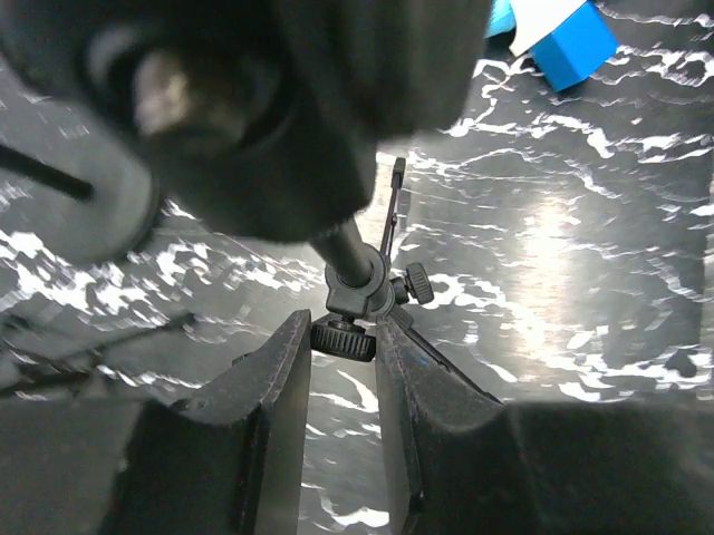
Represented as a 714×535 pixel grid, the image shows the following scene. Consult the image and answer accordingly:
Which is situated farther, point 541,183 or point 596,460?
point 541,183

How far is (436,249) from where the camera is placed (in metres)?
0.32

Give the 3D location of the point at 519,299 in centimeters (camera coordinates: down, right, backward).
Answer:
(2.0, 11.9, -30.3)

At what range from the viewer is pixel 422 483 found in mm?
61

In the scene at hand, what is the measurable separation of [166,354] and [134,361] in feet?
0.09

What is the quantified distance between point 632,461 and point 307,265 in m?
0.30

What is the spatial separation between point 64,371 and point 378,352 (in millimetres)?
282

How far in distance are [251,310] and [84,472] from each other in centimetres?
30.6

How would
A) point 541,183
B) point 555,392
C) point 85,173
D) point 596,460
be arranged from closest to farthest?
point 596,460, point 555,392, point 541,183, point 85,173

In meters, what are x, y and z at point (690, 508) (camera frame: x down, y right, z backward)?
(0.016, 0.023, -0.029)

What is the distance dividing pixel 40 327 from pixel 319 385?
239 millimetres

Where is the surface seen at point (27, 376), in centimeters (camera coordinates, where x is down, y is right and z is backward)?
(6.3, -19.4, -26.0)

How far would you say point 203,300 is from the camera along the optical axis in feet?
1.11

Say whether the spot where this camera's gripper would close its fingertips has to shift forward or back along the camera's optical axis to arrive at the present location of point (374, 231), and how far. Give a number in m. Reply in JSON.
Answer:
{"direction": "forward", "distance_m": 0.175}

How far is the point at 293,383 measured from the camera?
0.10 m

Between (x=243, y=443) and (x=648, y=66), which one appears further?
(x=648, y=66)

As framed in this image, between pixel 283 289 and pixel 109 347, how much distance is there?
149 millimetres

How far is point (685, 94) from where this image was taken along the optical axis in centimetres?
30.8

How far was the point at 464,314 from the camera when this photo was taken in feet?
1.01

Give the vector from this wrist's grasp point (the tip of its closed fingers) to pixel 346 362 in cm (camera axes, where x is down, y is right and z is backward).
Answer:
(4.8, 0.0, -16.5)

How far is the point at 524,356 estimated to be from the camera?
29.7cm

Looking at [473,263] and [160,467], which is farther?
[473,263]

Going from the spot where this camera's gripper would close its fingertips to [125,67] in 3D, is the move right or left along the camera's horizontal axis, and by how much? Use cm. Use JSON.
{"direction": "left", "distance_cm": 1.7}

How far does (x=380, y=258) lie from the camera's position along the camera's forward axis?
0.14 metres

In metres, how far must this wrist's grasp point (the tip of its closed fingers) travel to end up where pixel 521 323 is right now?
0.20

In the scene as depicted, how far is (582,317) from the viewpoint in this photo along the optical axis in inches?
11.63

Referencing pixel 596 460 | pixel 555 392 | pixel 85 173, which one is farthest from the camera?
pixel 85 173
